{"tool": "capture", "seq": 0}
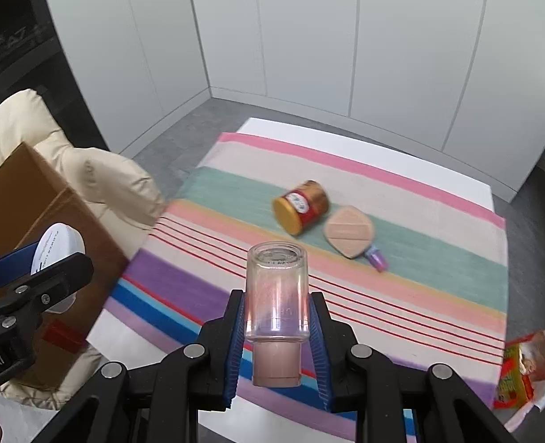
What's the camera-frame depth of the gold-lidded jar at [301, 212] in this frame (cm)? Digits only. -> 35.5
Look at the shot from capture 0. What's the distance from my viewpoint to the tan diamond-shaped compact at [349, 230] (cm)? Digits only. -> 34.8
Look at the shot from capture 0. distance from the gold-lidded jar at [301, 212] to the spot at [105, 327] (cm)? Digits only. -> 32.3
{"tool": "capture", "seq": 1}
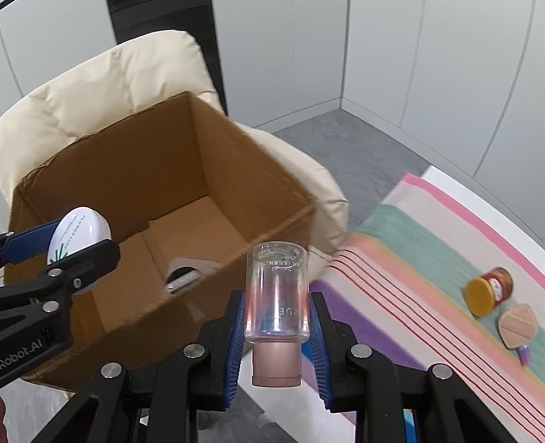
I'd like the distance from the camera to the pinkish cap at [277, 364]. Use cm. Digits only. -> 9.6
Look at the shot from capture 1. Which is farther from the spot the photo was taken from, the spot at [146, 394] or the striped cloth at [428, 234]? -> striped cloth at [428, 234]
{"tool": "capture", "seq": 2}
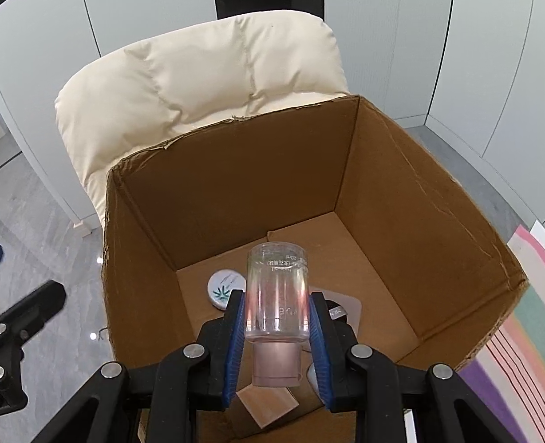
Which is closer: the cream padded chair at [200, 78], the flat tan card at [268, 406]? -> flat tan card
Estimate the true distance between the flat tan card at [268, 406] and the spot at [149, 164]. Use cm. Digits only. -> 27.8
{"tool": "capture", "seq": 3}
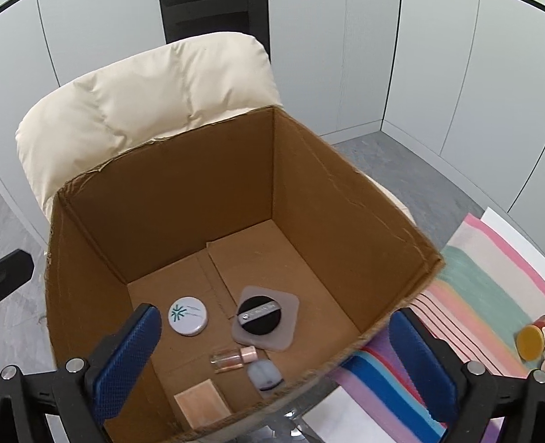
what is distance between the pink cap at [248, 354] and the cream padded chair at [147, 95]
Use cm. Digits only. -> 45.3
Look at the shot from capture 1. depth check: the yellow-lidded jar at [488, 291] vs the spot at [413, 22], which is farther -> spot at [413, 22]
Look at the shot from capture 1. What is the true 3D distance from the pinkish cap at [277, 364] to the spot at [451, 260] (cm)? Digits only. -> 38.7
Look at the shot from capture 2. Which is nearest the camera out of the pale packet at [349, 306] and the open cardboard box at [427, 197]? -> open cardboard box
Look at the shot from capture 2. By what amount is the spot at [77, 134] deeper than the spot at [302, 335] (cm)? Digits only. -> 21.4
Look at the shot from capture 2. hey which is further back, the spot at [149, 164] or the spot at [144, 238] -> spot at [144, 238]
